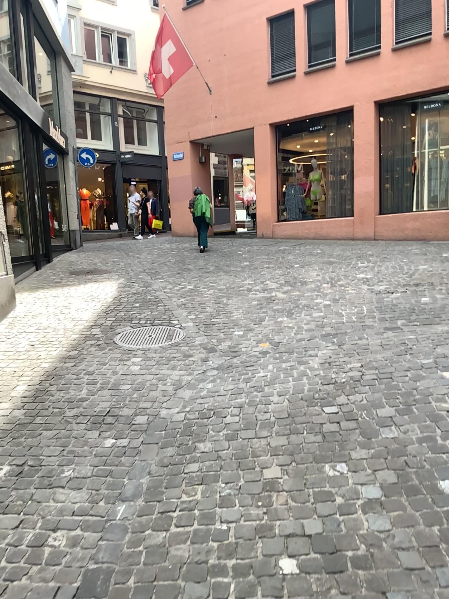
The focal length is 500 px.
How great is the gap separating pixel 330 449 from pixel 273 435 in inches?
14.2

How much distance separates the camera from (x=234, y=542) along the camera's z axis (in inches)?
81.3

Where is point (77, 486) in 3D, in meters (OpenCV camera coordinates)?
(-0.76, 1.00, 2.57)

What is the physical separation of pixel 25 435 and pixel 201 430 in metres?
1.11

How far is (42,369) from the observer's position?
4.18 m

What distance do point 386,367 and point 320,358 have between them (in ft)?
1.82

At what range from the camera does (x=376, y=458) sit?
251cm

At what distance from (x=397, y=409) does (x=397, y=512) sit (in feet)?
3.04

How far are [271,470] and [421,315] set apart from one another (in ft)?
9.19

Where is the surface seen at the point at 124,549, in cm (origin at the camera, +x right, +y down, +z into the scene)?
(-42, 109, 211)

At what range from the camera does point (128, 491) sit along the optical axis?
251cm

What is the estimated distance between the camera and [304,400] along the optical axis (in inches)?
129

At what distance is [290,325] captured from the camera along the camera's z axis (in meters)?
4.99

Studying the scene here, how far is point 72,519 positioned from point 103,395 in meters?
1.38

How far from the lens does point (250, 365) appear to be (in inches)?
159

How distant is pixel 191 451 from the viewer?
282 centimetres

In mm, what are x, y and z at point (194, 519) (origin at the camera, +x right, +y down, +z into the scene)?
(-133, 1020, 2244)

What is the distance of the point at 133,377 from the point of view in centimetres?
398
